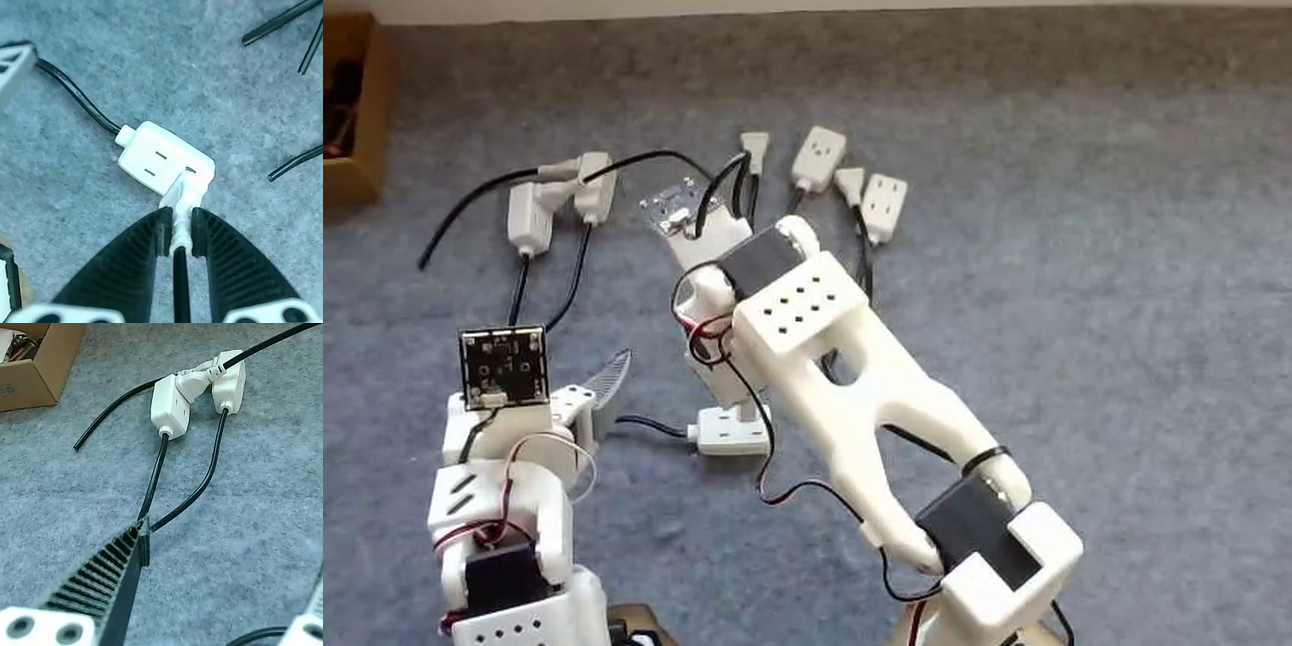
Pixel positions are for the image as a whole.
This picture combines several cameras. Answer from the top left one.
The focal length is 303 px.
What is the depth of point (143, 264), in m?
0.10
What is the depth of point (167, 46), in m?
0.16
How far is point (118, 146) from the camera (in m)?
0.18
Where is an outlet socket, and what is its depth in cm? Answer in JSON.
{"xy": [158, 162], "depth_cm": 16.6}
